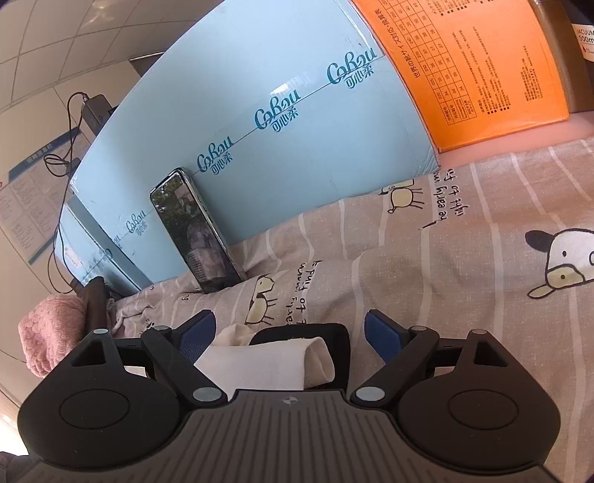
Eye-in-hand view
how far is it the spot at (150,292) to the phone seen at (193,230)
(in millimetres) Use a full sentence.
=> The real-world distance between the spot at (150,292) and the phone seen at (193,230) is approximately 191 mm.
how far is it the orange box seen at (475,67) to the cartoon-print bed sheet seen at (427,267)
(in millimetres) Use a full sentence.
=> The real-world distance between the orange box seen at (475,67) and the cartoon-print bed sheet seen at (427,267) is approximately 243 mm.
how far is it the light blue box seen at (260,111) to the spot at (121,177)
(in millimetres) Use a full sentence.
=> The real-world distance between the light blue box seen at (260,111) and the spot at (121,177) is approximately 214 mm.
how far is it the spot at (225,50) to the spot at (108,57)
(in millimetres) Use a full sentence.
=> The real-world distance between the spot at (225,50) and the spot at (108,57) is approximately 3307 mm.
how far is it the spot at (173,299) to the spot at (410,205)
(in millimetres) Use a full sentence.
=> The real-world distance between the spot at (173,299) and the spot at (410,205) is approximately 328 mm.
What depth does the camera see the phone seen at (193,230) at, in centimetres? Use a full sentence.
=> In camera coordinates, the phone seen at (193,230) has a depth of 31.7 cm.
